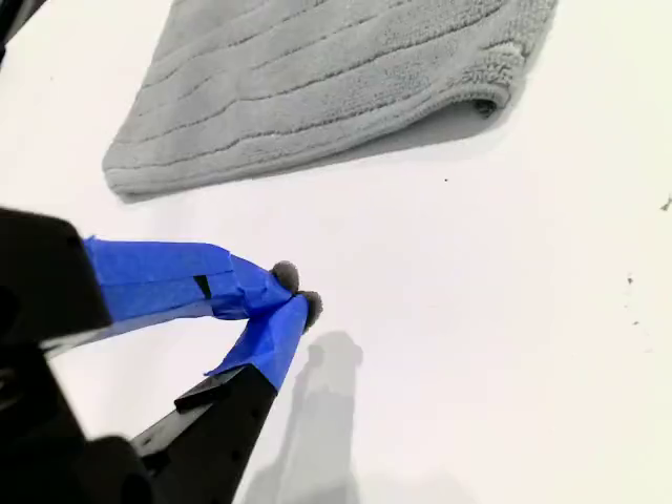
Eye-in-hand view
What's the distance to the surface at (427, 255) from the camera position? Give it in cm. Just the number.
15.0

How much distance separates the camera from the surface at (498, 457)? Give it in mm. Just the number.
121

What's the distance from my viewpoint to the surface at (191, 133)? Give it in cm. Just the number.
25.1

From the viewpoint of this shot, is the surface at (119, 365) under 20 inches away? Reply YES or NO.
YES.

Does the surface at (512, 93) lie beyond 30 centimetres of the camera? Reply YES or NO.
NO.

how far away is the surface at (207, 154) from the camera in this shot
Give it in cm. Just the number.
23.8

